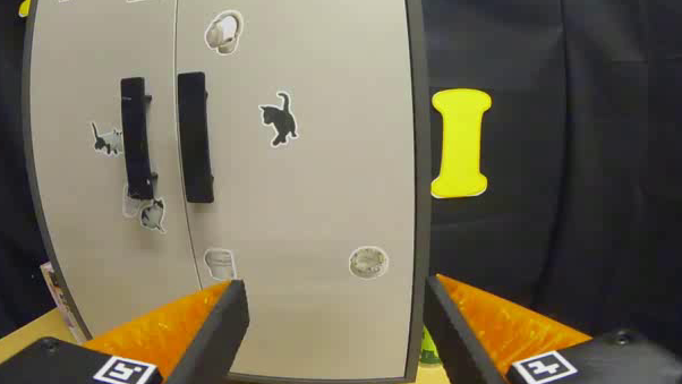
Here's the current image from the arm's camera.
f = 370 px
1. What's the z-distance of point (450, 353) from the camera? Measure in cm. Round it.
11 cm
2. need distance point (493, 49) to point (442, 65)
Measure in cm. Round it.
16 cm
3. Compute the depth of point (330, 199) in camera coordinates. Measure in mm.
377 mm
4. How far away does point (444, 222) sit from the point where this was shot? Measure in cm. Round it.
94 cm
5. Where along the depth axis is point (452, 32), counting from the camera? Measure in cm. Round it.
81 cm
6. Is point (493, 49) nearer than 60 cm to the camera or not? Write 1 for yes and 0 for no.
0
